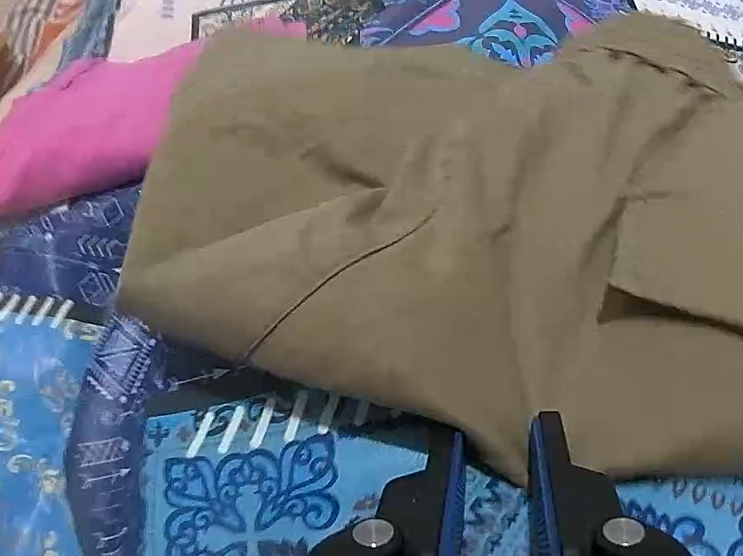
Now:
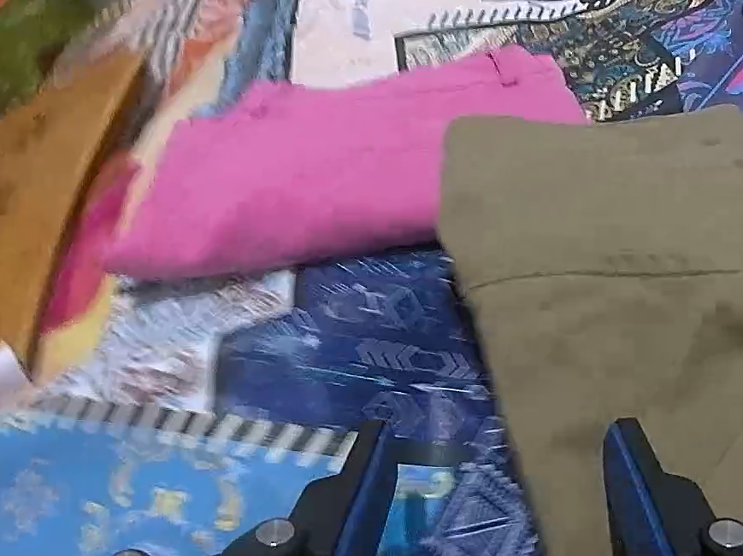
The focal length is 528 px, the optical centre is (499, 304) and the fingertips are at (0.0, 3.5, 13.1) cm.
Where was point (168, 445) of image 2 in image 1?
out of view
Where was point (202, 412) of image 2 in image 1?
out of view
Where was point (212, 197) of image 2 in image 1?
[22, 151]
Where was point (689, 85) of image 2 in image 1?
[371, 31]
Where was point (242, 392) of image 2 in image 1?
[5, 276]
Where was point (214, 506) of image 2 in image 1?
out of view
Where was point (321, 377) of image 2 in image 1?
[52, 263]
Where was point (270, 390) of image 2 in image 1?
[21, 274]
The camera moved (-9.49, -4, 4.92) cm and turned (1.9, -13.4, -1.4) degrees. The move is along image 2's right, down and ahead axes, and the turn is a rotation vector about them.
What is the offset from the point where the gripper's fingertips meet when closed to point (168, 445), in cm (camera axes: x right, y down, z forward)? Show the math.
Same point in image 1: out of view, so can't triangulate
Estimated depth ≈ 14.4 cm
Right of the camera ≈ -10.9 cm
Down from the camera ≈ 4.7 cm
Offset = (right, down, depth) − fingertips = (-10.9, 4.7, 14.4) − (0.0, 3.5, 13.1) = (-10.9, 1.2, 1.3) cm
Would closing now pinch that exact spot? no
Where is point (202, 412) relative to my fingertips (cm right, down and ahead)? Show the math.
Same point in image 1: out of view, so can't triangulate
Estimated depth ≈ 14.9 cm
Right of the camera ≈ -9.7 cm
Down from the camera ≈ 3.5 cm
Offset = (right, down, depth) − fingertips = (-9.7, 3.5, 14.9) − (0.0, 3.5, 13.1) = (-9.7, 0.0, 1.8) cm
Would closing now pinch that exact spot? no
